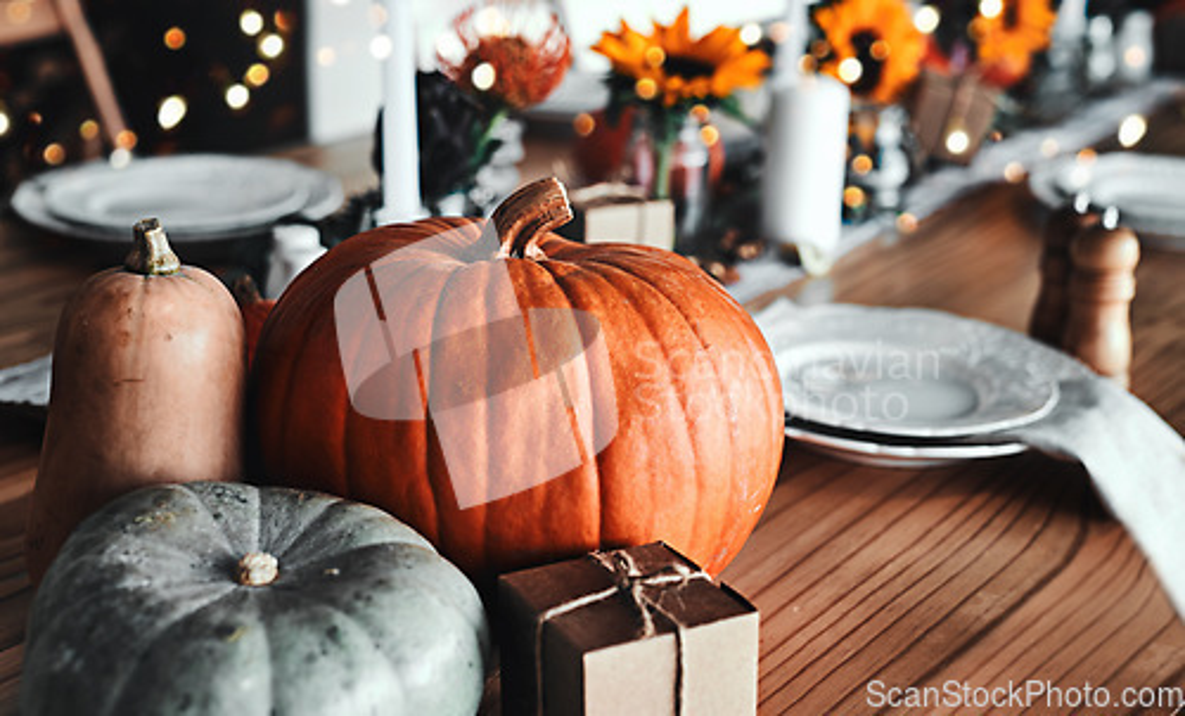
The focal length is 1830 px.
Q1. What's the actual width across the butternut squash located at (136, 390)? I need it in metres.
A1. 0.10

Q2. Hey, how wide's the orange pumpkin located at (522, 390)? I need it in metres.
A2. 0.27

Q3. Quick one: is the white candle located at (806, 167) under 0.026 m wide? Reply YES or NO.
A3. NO

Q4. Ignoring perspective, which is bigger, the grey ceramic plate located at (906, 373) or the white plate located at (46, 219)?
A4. white plate

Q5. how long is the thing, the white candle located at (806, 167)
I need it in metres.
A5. 0.15

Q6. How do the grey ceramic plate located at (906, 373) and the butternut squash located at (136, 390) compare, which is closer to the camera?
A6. butternut squash

